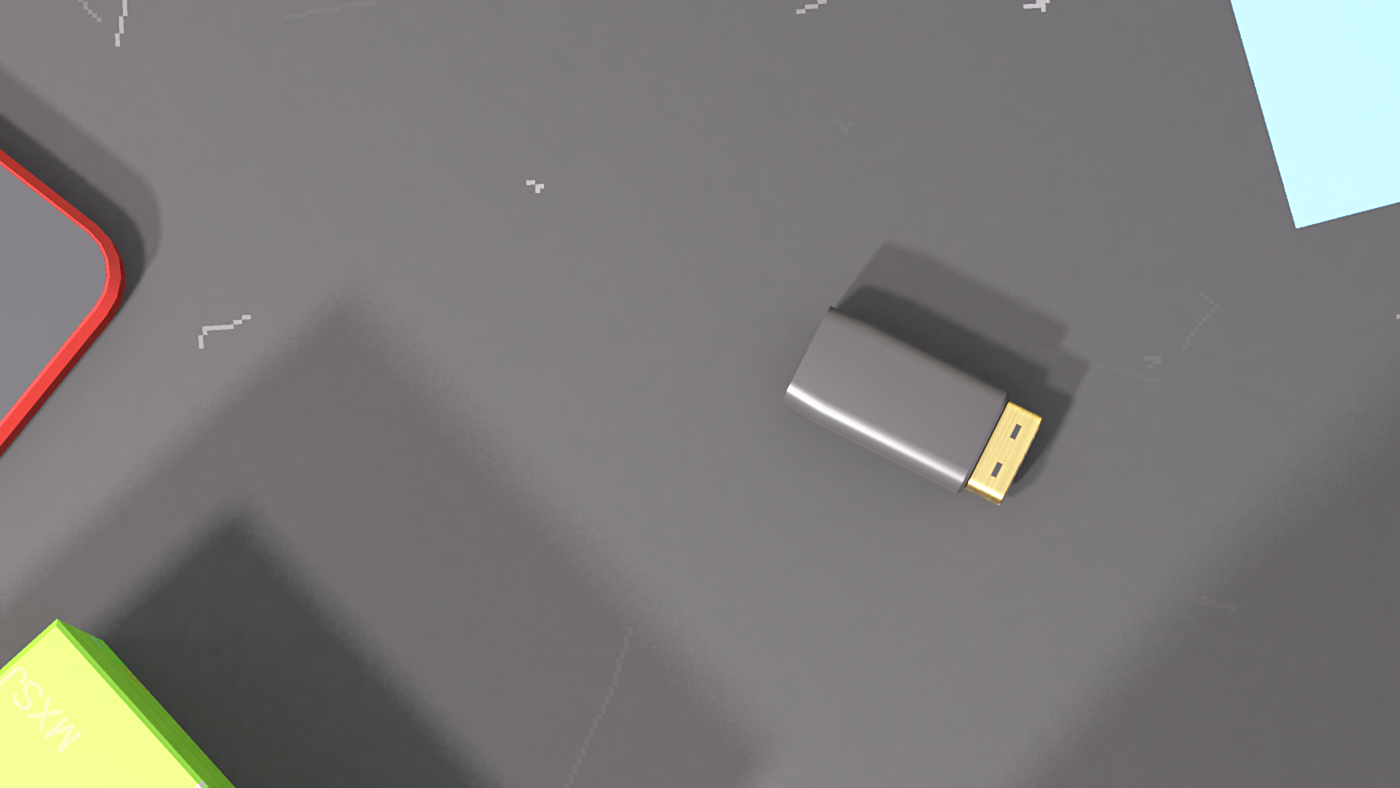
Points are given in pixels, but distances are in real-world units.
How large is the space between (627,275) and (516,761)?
0.078 metres

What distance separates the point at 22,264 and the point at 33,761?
0.086 m

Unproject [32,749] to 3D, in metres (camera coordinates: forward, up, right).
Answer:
(0.539, -0.051, -0.095)

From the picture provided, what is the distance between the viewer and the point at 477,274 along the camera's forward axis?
0.593 meters

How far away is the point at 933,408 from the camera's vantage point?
57.9cm

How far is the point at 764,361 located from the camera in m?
0.591

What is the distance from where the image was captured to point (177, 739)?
0.558m

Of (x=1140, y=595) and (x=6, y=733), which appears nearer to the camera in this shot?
(x=6, y=733)

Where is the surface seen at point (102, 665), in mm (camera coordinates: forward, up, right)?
(546, -39, -86)

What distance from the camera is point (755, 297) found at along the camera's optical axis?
592 mm

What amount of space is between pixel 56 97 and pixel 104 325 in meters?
0.038

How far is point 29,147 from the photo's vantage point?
0.596 m

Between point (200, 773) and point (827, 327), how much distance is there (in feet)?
0.386

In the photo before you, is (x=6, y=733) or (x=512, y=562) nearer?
(x=6, y=733)

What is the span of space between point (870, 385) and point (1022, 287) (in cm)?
3.2

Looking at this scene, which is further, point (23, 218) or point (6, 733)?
point (23, 218)

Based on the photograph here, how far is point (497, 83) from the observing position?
597mm

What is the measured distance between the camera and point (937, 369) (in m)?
0.580

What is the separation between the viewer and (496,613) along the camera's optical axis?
0.585 m

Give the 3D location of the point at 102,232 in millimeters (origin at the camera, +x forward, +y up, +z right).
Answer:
(587, 25, -93)

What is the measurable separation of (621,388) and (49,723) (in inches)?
4.19
